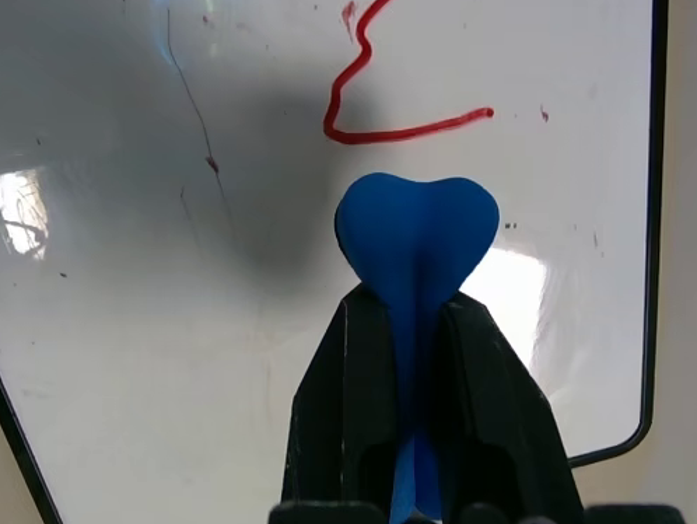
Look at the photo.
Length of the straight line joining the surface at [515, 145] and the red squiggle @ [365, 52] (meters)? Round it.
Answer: ~0.05 m
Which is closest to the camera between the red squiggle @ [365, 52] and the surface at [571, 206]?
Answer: Pretty sure it's the red squiggle @ [365, 52].
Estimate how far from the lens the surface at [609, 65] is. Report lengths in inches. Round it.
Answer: The depth is 6 in.
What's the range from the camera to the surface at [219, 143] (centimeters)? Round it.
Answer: The surface at [219, 143] sits about 15 cm away.
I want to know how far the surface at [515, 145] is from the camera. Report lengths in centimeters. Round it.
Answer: It's roughly 17 cm from the lens.
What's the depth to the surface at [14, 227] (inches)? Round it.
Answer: I'd estimate 6 in.
